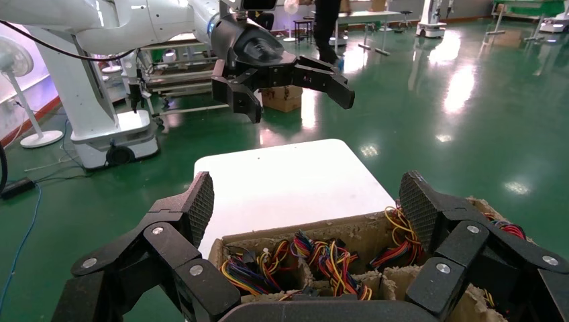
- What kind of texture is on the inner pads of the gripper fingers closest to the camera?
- A bumpy, ridged grip texture
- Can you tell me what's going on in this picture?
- A gripper is positioned over a divided cardboard box of colorful wires next to a white surface, with a white robot arm and its black gripper in a room with a shiny green floor.
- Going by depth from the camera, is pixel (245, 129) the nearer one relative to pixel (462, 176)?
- no
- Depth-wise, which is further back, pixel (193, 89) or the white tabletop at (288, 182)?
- pixel (193, 89)
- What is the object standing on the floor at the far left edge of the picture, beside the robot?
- A white pedestal fan
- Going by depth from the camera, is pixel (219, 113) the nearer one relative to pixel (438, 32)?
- yes
